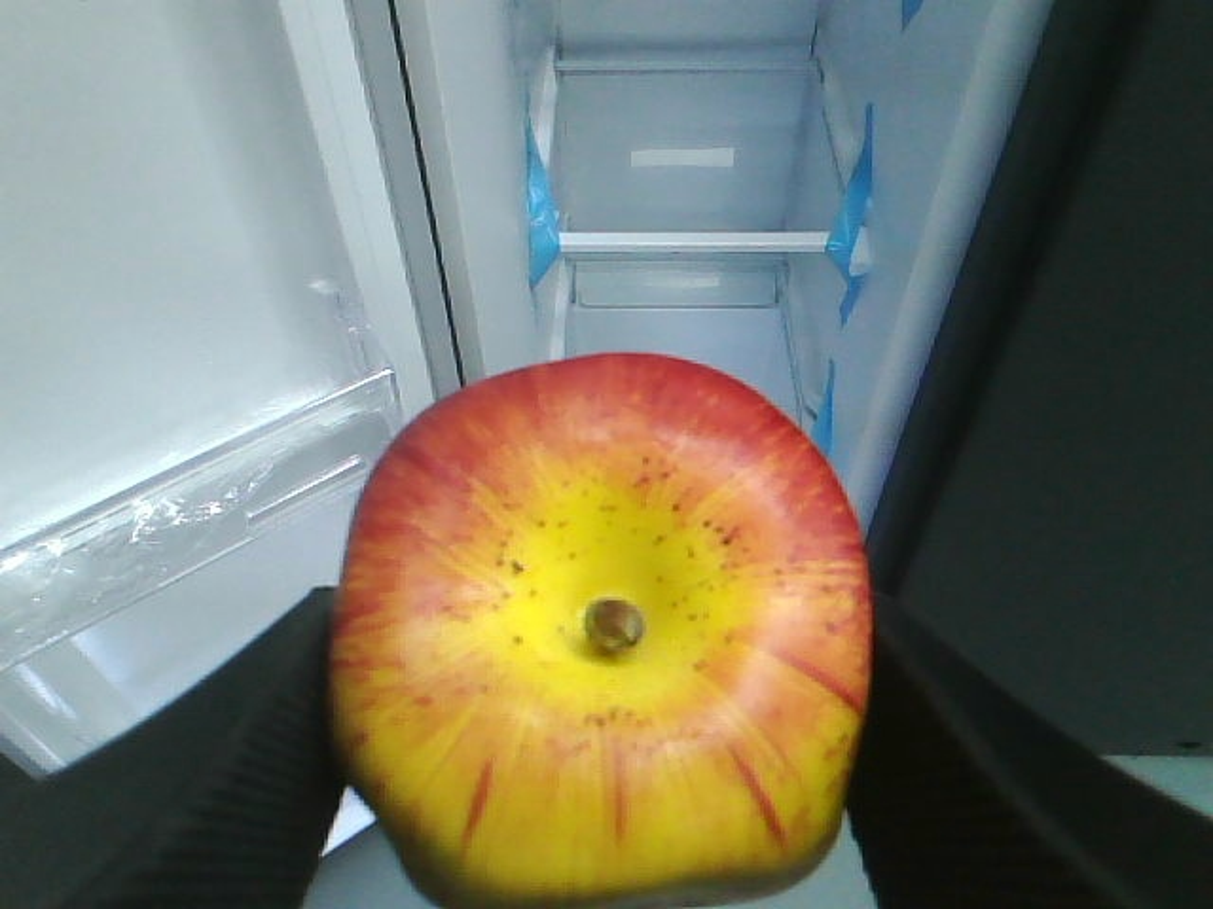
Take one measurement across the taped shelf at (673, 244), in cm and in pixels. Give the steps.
Actual size ~ 22.5 cm
Edges: (560, 244), (825, 244)
Size in the image = 825 - 560 = 265 px
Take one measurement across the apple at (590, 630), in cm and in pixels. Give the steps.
Actual size ~ 5.5 cm
Edges: (334, 630), (870, 630)
Size in the image = 870 - 334 = 536 px
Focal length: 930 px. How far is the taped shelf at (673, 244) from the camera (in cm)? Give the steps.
Depth = focal length * actual size / size in the image = 930 * 22.5 / 265 = 79.0 cm
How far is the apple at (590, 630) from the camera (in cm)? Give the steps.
Depth = focal length * actual size / size in the image = 930 * 5.5 / 536 = 9.5 cm
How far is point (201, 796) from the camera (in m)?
0.073
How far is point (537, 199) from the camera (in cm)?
80.3
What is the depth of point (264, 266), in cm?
51.8
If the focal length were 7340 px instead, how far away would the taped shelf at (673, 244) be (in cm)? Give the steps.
Depth = focal length * actual size / size in the image = 7340 * 22.5 / 265 = 623.2 cm
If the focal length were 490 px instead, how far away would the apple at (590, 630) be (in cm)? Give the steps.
Depth = focal length * actual size / size in the image = 490 * 5.5 / 536 = 5.0 cm
